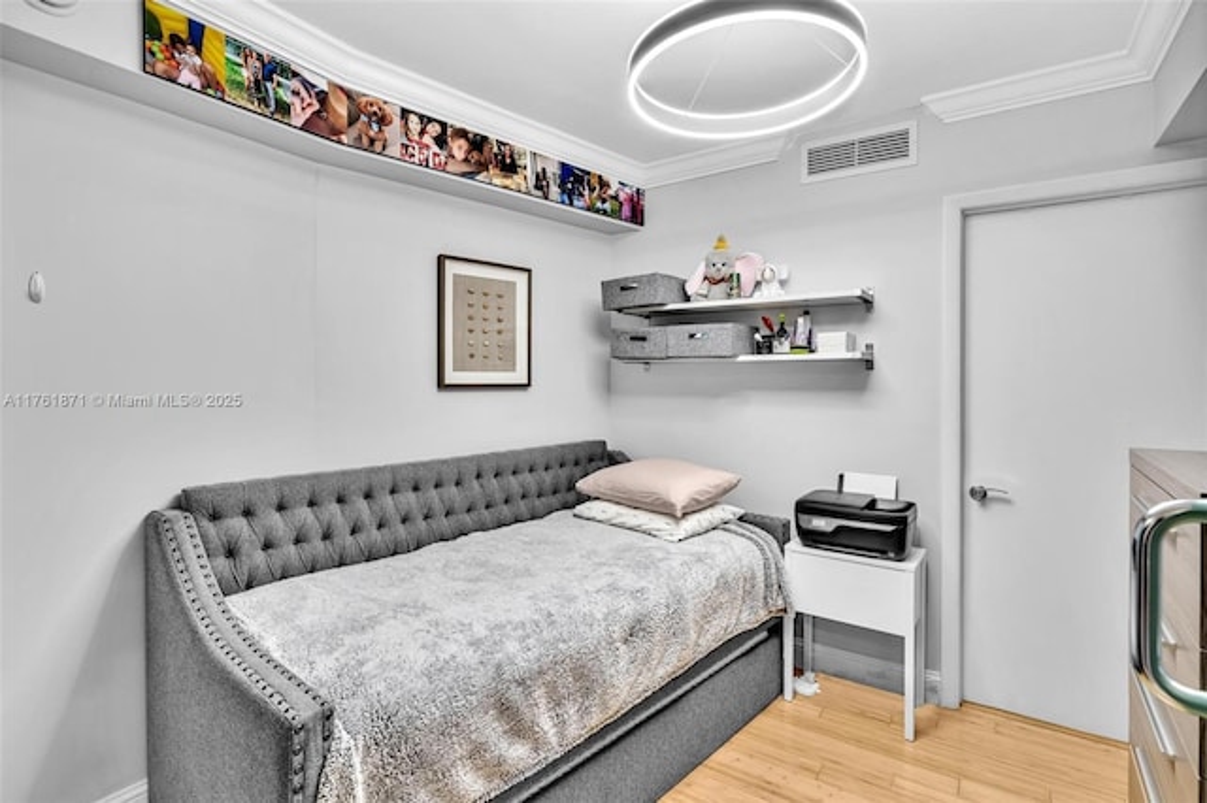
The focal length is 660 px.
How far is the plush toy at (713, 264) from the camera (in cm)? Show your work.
Opposite edges: (728, 240), (692, 296)
Actual size ≈ 34.3 cm
Size in pixels = √((728 - 692)² + (296 - 240)²) = 67 px
Distance = focal length × actual size / size in pixels = 660 × 34.3 / 67 = 337.9 cm
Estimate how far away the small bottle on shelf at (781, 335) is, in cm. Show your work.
Opposite edges: (782, 312), (781, 353)
Actual size ≈ 19.8 cm
Size in pixels = √((782 - 781)² + (353 - 312)²) = 41 px
Distance = focal length × actual size / size in pixels = 660 × 19.8 / 41 = 318.7 cm
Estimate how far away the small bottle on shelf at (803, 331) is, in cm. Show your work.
Opposite edges: (803, 309), (803, 353)
Actual size ≈ 20.6 cm
Size in pixels = 353 - 309 = 44 px
Distance = focal length × actual size / size in pixels = 660 × 20.6 / 44 = 309.0 cm
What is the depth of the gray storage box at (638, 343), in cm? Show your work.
Opposite edges: (610, 343), (667, 343)
Actual size ≈ 30.3 cm
Size in pixels = 667 - 610 = 57 px
Distance = focal length × actual size / size in pixels = 660 × 30.3 / 57 = 350.8 cm
